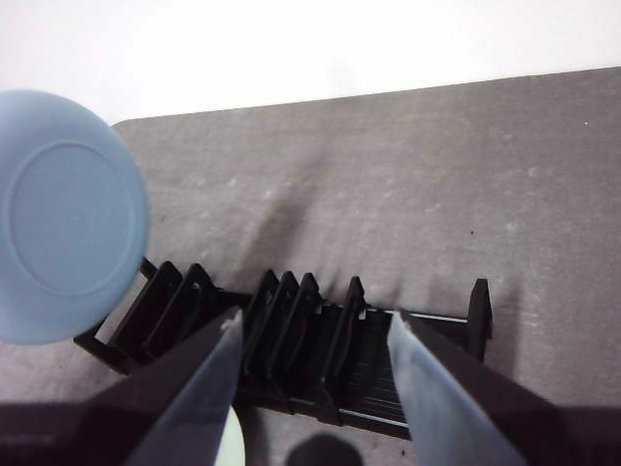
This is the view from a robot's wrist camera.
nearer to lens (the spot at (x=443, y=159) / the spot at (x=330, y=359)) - the spot at (x=330, y=359)
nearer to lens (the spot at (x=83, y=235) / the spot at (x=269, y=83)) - the spot at (x=83, y=235)
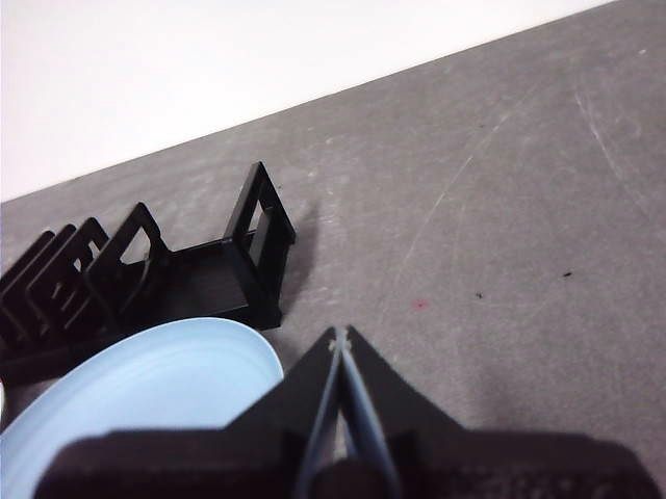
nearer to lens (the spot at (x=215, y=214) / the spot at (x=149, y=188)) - the spot at (x=215, y=214)
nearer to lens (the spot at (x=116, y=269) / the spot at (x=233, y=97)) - the spot at (x=116, y=269)
